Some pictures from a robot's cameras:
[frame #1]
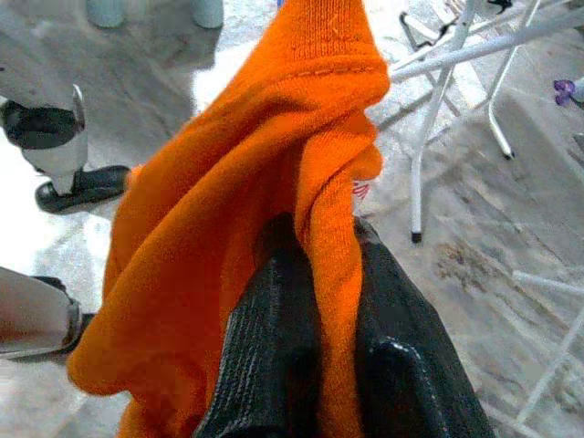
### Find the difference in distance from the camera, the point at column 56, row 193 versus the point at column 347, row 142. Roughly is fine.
0.67 m.

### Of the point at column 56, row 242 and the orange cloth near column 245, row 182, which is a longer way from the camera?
The point at column 56, row 242.

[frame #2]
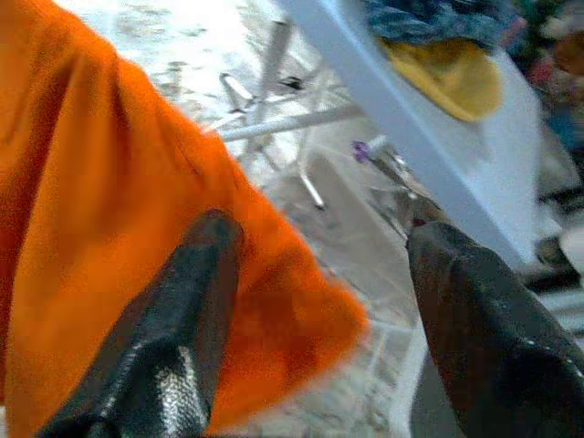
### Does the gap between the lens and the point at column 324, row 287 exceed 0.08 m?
Yes.

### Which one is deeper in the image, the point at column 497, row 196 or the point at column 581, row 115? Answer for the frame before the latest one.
The point at column 581, row 115.

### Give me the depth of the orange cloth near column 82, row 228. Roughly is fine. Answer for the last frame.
0.11 m.

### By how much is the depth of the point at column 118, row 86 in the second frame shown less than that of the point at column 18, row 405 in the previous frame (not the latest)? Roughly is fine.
0.55 m.

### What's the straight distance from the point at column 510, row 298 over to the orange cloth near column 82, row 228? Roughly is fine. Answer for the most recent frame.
0.11 m.

